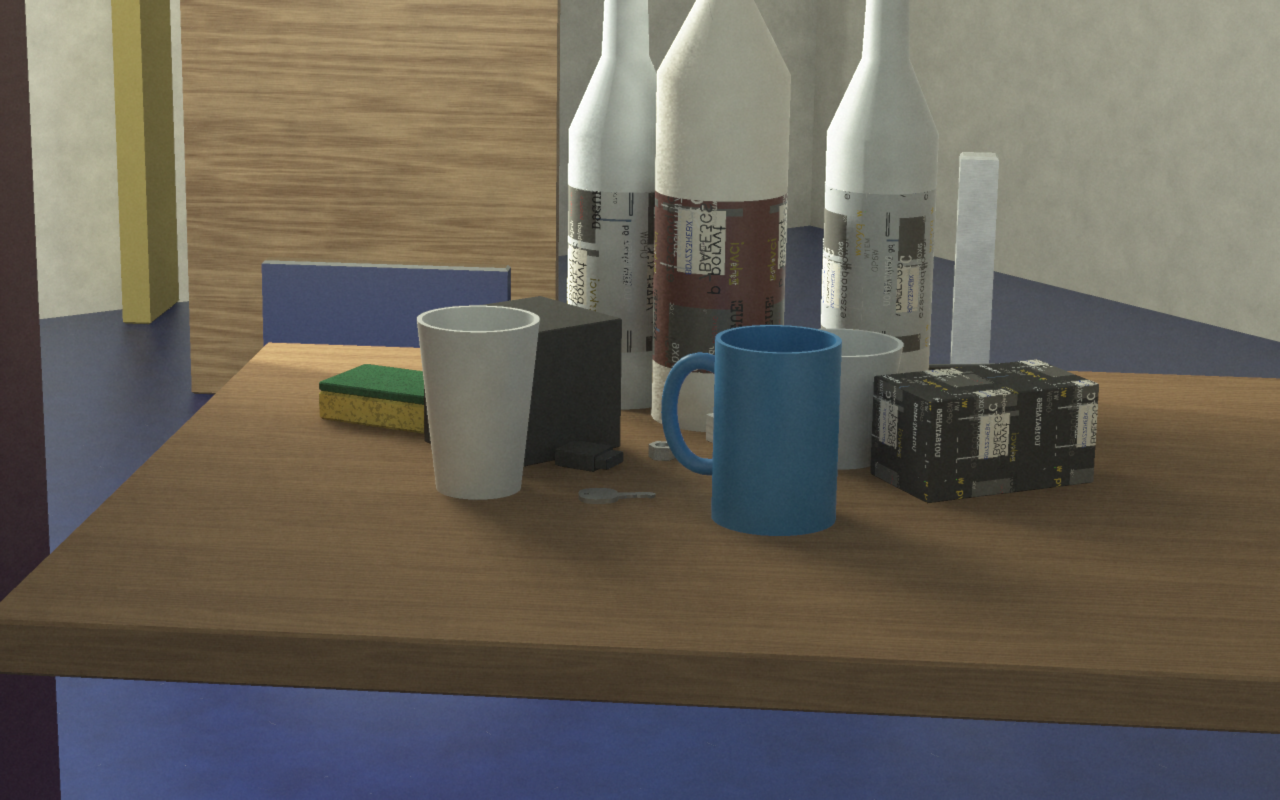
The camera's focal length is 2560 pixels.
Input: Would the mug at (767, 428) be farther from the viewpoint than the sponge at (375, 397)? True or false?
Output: False.
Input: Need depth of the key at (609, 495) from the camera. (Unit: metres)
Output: 1.54 meters.
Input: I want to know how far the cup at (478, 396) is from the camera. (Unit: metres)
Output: 1.51 meters.
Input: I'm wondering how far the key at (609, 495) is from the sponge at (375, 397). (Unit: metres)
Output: 0.22 meters.
